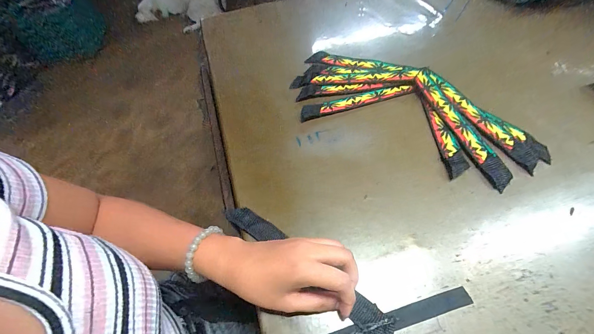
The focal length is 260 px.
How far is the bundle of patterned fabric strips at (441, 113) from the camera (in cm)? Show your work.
Opposite edges: (304, 62), (550, 158)
Real span: about 39.3 cm
Apparent span = sqrt((550 - 304)^2 + (158 - 62)^2) = 264 px
Distance = focal length * real span / apparent span = 260 * 39.3 / 264 = 38.7 cm
